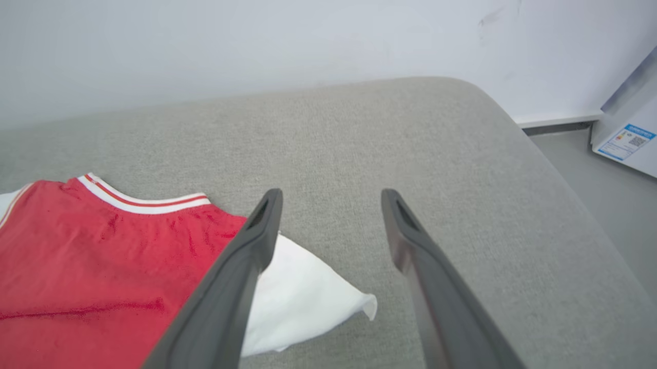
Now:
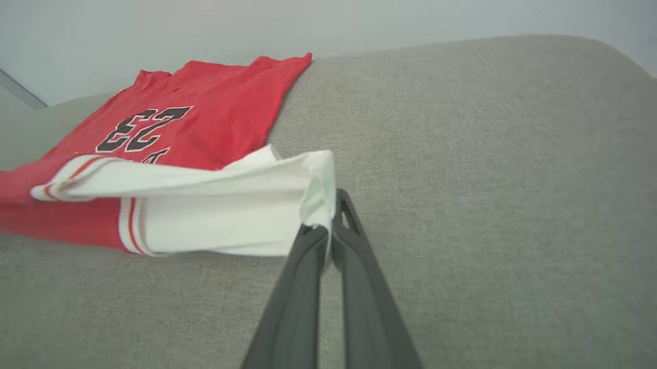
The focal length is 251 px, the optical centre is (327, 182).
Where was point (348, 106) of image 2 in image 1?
[268, 149]
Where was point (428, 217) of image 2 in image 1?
[339, 247]
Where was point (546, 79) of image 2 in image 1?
[426, 119]
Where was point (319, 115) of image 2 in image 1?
[240, 158]
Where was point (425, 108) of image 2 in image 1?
[334, 148]
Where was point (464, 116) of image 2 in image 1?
[364, 155]
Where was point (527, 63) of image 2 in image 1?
[412, 105]
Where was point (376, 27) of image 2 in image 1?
[293, 64]
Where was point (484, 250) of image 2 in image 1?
[382, 270]
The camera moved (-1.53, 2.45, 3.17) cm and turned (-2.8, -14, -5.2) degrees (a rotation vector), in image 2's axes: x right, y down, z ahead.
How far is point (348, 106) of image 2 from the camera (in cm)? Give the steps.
Same point in image 1: (268, 149)
Lens distortion: small
Without the rotation = (268, 149) rotated by (2.8, 14, 5.2) degrees = (334, 135)
Shift in y = 135 - 106 = 29 px
Pixels from centre = 135 - 182 = -47 px
Depth = (focal length × move down - pixels from centre × move ahead) / shift = (251 × 2.45 - (-47) × 3.17) / 29 = (614.95 - (-148.99)) / 29 = 763.94 / 29 = 26.3 cm
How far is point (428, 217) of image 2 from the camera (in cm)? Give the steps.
Same point in image 1: (339, 247)
Lens distortion: small
Without the rotation = (339, 247) rotated by (2.8, 14, 5.2) degrees = (396, 240)
Shift in x = 396 - 428 = -32 px
Pixels from centre = 396 - 327 = 69 px
Depth = (focal length × move right - pixels from centre × move ahead) / shift = (251 × (-1.53) - 69 × 3.17) / (-32) = (-384.03 - 218.73) / (-32) = -602.76 / (-32) = 18.8 cm
